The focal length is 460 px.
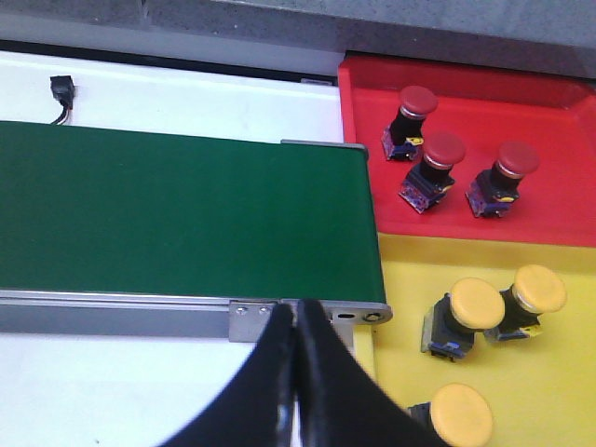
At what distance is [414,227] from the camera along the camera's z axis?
16.02 inches

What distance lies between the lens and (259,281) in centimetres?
31.7

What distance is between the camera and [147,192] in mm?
349

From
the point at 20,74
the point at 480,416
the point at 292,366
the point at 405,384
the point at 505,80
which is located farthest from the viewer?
the point at 505,80

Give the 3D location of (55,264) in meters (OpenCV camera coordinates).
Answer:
(-0.158, 0.034, 0.306)

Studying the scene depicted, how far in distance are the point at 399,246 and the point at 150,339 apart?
0.222 meters

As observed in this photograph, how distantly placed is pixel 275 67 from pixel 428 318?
344 mm

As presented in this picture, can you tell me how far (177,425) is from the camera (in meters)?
0.322

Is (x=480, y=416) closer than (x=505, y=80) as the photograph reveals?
Yes

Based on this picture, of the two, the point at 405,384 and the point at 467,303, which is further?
the point at 405,384

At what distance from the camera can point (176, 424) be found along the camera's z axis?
1.055 feet

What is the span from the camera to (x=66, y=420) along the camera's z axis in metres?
0.314

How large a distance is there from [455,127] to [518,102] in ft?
0.333

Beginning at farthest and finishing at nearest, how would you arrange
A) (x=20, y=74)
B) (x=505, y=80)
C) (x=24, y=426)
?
(x=505, y=80) → (x=20, y=74) → (x=24, y=426)

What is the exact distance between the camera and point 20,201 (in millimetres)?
330

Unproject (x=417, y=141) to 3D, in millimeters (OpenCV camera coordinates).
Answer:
(124, -72, 463)

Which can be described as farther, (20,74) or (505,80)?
(505,80)

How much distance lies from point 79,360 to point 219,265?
12.8 cm

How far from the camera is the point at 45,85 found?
1.650 feet

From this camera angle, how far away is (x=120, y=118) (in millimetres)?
486

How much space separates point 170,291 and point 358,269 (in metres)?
0.131

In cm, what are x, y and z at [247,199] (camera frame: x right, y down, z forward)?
(-3.7, -1.0, 35.7)

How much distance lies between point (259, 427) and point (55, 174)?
1.109 feet
